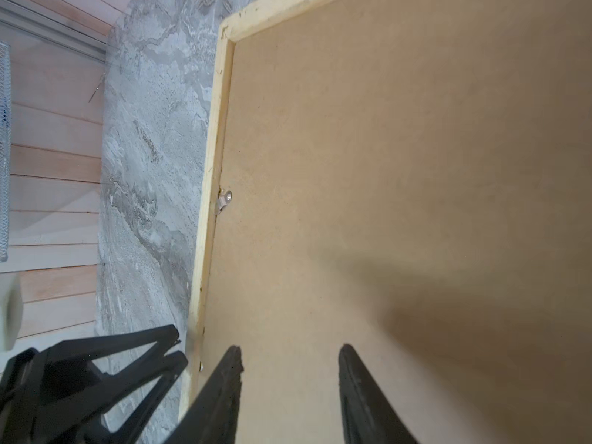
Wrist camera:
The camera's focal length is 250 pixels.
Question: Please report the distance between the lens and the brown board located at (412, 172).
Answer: Measured from the camera, the brown board located at (412, 172) is 4.0 inches away.

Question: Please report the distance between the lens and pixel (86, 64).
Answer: Measured from the camera, pixel (86, 64) is 20.4 inches away.

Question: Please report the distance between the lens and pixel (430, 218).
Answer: Measured from the camera, pixel (430, 218) is 3.8 inches away.

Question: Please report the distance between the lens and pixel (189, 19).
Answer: Measured from the camera, pixel (189, 19) is 9.8 inches away.

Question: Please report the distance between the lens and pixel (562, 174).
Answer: Measured from the camera, pixel (562, 174) is 2.9 inches away.

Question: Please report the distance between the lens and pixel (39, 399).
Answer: Measured from the camera, pixel (39, 399) is 5.7 inches away.

